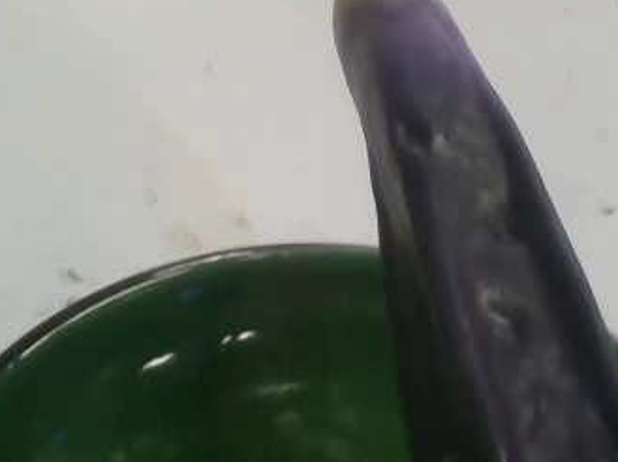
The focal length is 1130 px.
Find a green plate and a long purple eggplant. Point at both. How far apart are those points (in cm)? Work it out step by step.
Green plate: pixel (186, 440), depth ~ 31.5 cm
Long purple eggplant: pixel (528, 446), depth ~ 17.8 cm
Difference across the image ~ 7.7 cm
Depth difference = 31.5 - 17.8 = 13.7 cm
Distance = sqrt(difference across the image**2 + depth difference**2) = sqrt(7.7**2 + 13.7**2) = 15.7 cm
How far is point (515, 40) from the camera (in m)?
0.511
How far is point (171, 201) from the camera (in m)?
0.395
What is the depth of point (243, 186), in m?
0.408
